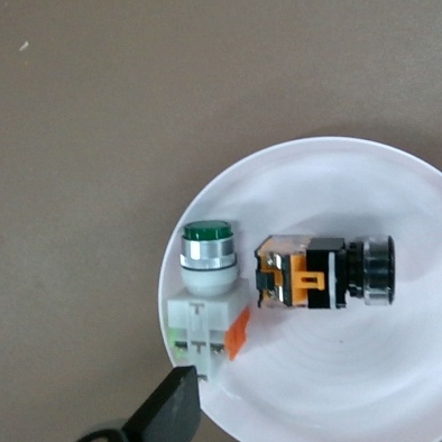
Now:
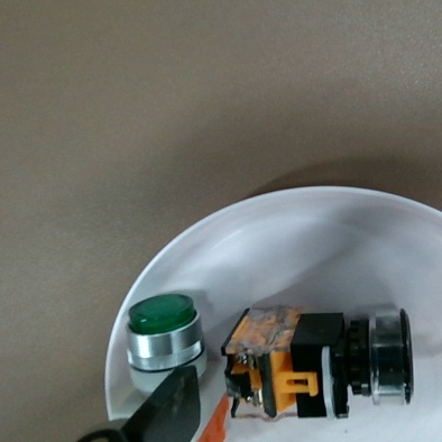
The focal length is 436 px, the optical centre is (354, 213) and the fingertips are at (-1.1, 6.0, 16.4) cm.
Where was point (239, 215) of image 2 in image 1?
[269, 160]
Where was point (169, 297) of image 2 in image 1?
[213, 221]
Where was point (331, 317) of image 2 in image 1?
[335, 239]
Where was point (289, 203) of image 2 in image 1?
[310, 152]
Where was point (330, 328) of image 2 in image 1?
[335, 243]
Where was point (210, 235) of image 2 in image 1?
[246, 174]
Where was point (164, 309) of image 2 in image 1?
[210, 226]
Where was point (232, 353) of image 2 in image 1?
[262, 256]
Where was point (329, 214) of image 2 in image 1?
[339, 162]
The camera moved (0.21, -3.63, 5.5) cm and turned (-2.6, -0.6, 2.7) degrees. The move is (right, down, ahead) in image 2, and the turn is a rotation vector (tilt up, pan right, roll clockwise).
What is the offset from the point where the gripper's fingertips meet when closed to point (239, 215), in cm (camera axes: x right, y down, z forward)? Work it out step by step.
In image 1: (269, 160)
Lens distortion: small
Corrected for the turn = (269, 160) rotated by (2.6, 0.6, -2.7) degrees = (270, 144)
Parallax in y = 144 - 215 = -71 px
Pixels from centre = 144 - 213 = -69 px
Depth = (focal length * move down - pixels from centre * move ahead) / parallax = (436 * (-3.63) - (-69) * 5.5) / (-71) = (-1582.68 - (-379.5)) / (-71) = -1203.18 / (-71) = 16.9 cm
Right of the camera = (x - centre x) * depth / focal length = (239 - 354) * 16.9 / 436 = -4.5 cm
Down from the camera = (y - centre y) * depth / focal length = (215 - 213) * 16.9 / 436 = 0.1 cm
From the fingertips = (right, down, depth) - fingertips = (-4.5, 0.1, 16.9) - (-1.1, 6.0, 16.4) = (-3.4, -5.9, 0.5) cm
Between the fingers? no
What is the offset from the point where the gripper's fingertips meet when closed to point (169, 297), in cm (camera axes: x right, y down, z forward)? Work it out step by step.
In image 1: (213, 221)
Lens distortion: small
Corrected for the turn = (213, 221) rotated by (2.6, 0.6, -2.7) degrees = (218, 208)
Parallax in y = 208 - 297 = -89 px
Pixels from centre = 208 - 213 = -5 px
Depth = (focal length * move down - pixels from centre * move ahead) / parallax = (436 * (-3.63) - (-5) * 5.5) / (-89) = (-1582.68 - (-27.5)) / (-89) = -1555.18 / (-89) = 17.5 cm
Right of the camera = (x - centre x) * depth / focal length = (169 - 354) * 17.5 / 436 = -7.4 cm
Down from the camera = (y - centre y) * depth / focal length = (297 - 213) * 17.5 / 436 = 3.4 cm
From the fingertips = (right, down, depth) - fingertips = (-7.4, 3.4, 17.5) - (-1.1, 6.0, 16.4) = (-6.3, -2.6, 1.1) cm
Between the fingers? no
